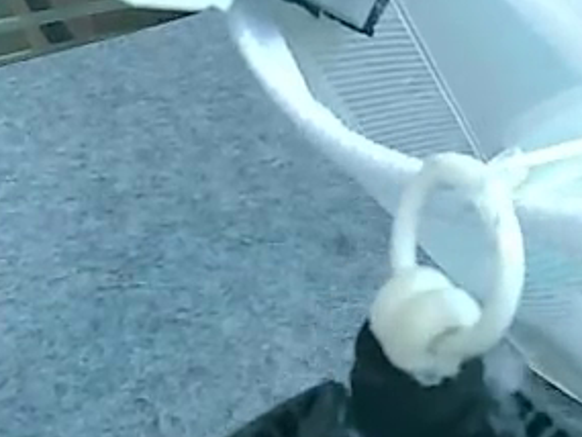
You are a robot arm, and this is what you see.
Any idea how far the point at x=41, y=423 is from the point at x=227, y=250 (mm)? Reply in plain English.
In the real scene, the point at x=41, y=423 and the point at x=227, y=250 are separated by 113 mm, point to point.
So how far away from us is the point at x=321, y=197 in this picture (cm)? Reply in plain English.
The estimated depth of the point at x=321, y=197 from the camera is 44.2 cm.
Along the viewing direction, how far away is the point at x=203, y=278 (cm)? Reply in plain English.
From where the picture was taken, the point at x=203, y=278 is about 39.8 cm away.
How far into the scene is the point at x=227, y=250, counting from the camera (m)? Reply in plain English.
The point at x=227, y=250 appears at a camera distance of 0.414 m.
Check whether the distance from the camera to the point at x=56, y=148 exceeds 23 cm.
Yes
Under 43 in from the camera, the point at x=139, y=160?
Yes
